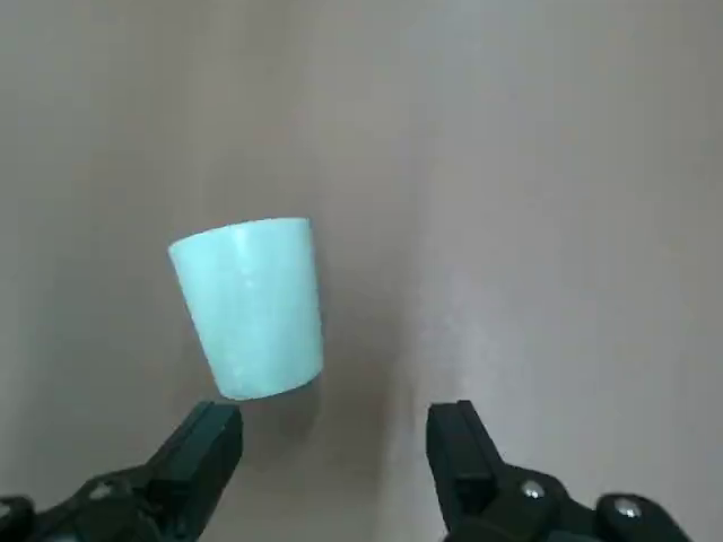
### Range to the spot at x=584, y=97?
~28.3 centimeters

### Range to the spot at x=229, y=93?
~29.8 centimeters

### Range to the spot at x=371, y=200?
~28.0 centimeters

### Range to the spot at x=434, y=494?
~24.8 centimeters

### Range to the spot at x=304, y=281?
~22.7 centimeters

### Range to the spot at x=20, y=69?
~31.1 centimeters

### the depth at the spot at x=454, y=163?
~28.0 centimeters

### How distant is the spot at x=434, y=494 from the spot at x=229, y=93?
~28.7 centimeters

